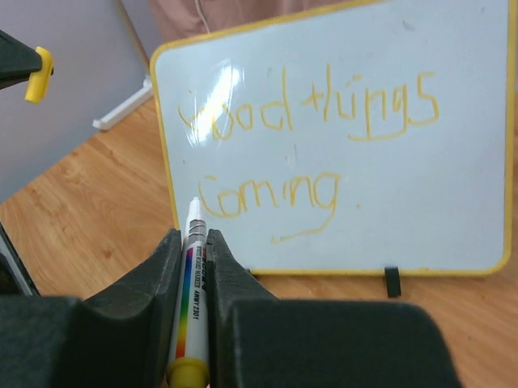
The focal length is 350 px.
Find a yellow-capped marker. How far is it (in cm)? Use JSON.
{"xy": [38, 81], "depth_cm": 26.4}
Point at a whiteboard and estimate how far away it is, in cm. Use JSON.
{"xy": [336, 107], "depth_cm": 34.8}
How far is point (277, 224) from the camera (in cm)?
39.5
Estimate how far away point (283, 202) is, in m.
0.388
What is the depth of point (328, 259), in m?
0.385
